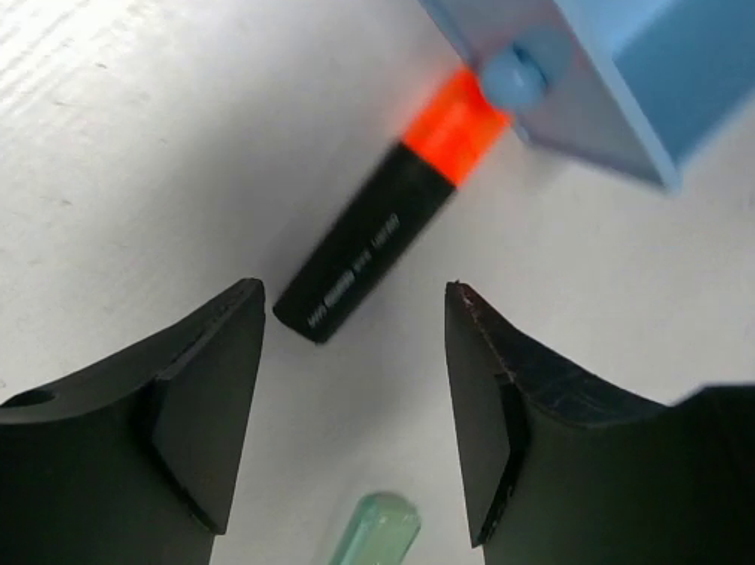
How far sideways must you move the gripper to be aligned with the orange-ended highlighter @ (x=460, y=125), in mm? Leave out the unit. Count right as positive.
33
What's the approach-axis offset to the orange-ended highlighter from the fingertips, in mm? Leave out the unit.
66
